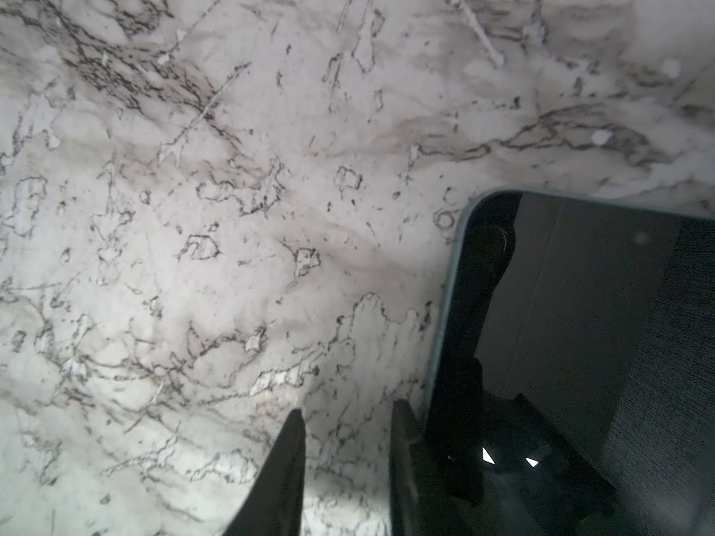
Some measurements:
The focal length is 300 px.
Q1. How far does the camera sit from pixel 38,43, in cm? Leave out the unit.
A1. 10.3

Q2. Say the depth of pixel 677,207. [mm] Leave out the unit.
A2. 90

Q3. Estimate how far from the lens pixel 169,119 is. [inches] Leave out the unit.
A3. 4.0

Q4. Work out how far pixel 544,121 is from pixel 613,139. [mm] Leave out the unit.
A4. 19

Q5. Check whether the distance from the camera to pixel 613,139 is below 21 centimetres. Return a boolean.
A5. True

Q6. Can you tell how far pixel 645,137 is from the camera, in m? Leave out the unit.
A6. 0.090

